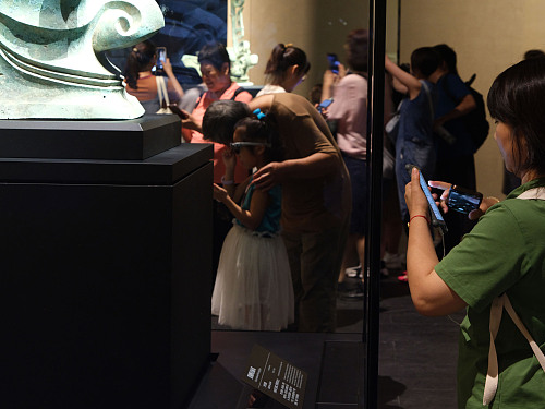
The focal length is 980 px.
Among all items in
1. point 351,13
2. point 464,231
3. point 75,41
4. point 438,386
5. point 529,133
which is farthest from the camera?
point 438,386

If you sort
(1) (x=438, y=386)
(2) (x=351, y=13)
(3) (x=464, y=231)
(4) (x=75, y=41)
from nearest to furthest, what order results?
1. (3) (x=464, y=231)
2. (4) (x=75, y=41)
3. (2) (x=351, y=13)
4. (1) (x=438, y=386)

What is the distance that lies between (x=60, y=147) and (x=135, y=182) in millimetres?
210

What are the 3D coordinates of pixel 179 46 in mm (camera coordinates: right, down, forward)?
(-359, -611, 3772)

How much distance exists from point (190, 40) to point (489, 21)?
354 centimetres

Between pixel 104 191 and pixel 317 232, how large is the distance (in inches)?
48.4

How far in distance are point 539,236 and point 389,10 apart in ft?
14.0

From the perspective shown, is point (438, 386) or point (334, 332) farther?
point (438, 386)

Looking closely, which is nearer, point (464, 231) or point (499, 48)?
point (464, 231)

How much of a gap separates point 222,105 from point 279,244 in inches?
22.2

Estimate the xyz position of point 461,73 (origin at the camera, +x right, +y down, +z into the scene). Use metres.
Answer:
(1.33, -0.92, 6.78)

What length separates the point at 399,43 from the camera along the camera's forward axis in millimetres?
6396

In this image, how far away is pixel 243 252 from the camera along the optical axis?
133 inches

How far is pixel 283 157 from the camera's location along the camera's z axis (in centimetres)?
336

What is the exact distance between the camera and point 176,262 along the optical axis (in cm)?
239

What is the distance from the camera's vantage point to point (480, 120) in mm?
5929

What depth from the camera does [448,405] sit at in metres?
3.87

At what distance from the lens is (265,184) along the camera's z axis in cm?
338

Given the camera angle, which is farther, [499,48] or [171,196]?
[499,48]

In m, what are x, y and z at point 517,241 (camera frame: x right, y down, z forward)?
(0.39, 0.06, 1.55)

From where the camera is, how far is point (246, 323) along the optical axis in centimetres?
337

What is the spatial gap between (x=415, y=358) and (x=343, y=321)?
1.20m

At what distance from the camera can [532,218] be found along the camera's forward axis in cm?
156
